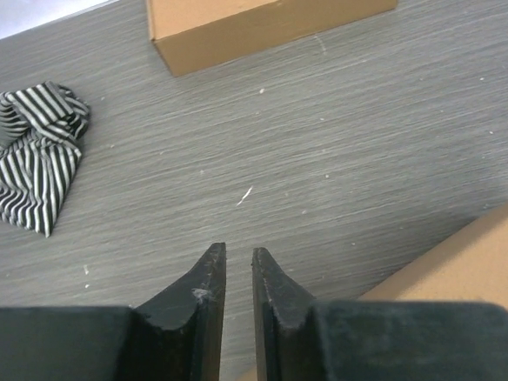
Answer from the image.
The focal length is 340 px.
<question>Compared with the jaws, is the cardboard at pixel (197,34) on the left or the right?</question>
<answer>left</answer>
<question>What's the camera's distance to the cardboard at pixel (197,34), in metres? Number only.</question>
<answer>0.353</answer>
